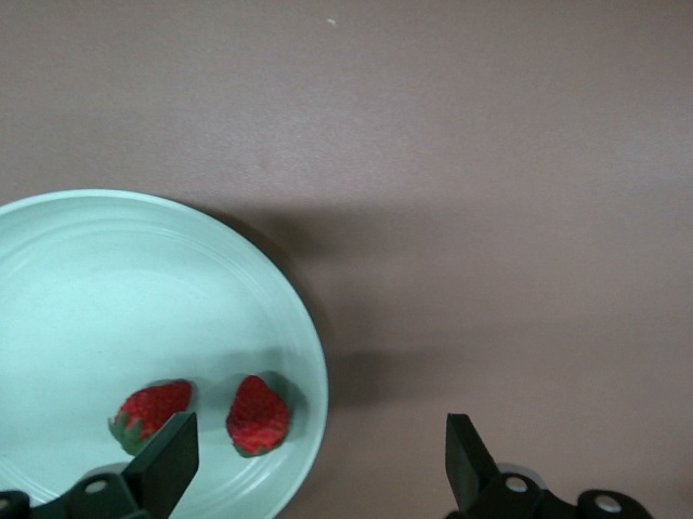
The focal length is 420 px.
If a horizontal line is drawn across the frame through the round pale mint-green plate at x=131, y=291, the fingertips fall below it.
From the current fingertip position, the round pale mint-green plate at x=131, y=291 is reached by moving 99 millimetres left, 44 millimetres up and 49 millimetres forward.
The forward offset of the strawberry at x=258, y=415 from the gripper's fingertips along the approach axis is 45 millimetres.
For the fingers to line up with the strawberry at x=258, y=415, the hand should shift 36 millimetres left.
